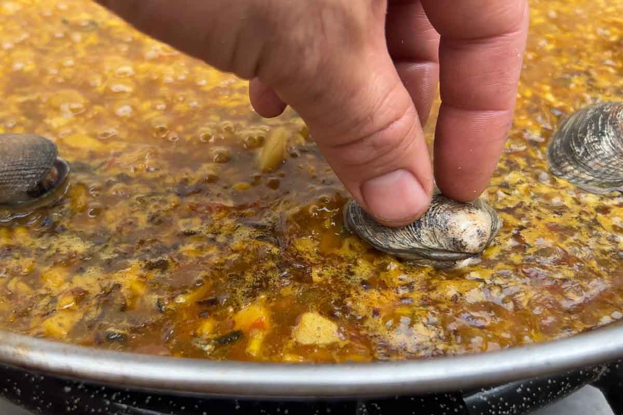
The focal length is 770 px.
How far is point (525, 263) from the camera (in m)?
0.209
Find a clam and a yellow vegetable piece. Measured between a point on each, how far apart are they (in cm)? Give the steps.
Clam: pixel (431, 232), depth ≈ 20.5 cm
Yellow vegetable piece: pixel (315, 330), depth ≈ 19.4 cm
Gap in the image plane ≈ 3.9 cm
Depth gap = 20.5 - 19.4 = 1.1 cm
Total distance = √(gap in the image plane² + depth gap²) = √(3.9² + 1.1²) = 4.1 cm
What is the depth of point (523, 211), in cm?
22.3
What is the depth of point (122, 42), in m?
0.285
